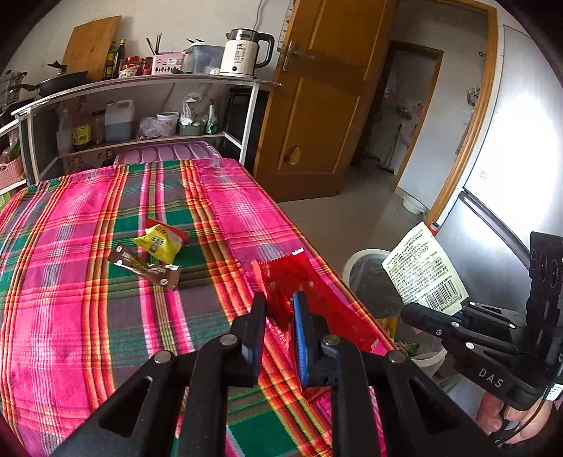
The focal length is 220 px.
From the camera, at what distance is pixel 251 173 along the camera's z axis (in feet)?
3.865

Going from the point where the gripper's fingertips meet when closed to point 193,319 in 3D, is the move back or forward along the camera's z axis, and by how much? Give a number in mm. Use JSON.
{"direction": "forward", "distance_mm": 39}

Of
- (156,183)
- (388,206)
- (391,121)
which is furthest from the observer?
(391,121)

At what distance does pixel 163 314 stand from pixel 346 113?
1.457 m

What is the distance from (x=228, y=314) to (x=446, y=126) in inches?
101.51

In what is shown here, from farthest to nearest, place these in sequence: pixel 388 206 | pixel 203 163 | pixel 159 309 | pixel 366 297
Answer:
pixel 388 206, pixel 366 297, pixel 203 163, pixel 159 309

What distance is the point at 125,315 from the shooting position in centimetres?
14.9

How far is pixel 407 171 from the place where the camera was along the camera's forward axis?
6.884 ft

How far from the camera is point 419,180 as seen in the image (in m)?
1.999

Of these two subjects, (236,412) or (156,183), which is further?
(156,183)

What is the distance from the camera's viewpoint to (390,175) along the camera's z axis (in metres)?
2.970

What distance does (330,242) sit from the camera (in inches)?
47.61

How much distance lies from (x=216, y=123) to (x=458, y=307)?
1.255 metres

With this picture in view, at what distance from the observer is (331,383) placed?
0.061 metres

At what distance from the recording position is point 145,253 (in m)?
0.210

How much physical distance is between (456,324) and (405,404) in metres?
0.113

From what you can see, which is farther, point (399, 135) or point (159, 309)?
point (399, 135)

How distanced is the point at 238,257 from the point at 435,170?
8.065 feet

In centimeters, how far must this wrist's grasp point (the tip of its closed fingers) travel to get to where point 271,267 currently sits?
2.0

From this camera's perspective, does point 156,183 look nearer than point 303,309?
No

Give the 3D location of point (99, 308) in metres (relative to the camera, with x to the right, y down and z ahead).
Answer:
(-0.166, 0.062, 0.143)

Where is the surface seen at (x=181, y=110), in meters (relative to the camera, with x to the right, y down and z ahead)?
(-0.555, -0.757, 0.987)

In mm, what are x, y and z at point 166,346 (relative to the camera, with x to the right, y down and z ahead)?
(-90, 84, 143)

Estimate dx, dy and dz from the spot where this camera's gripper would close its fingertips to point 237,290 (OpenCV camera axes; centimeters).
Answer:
(-4.0, 1.3, 7.4)

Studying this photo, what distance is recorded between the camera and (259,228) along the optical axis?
0.291 meters

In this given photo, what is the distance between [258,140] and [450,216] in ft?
3.154

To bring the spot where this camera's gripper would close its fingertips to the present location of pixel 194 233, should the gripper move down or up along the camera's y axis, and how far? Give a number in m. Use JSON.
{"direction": "up", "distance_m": 0.045}
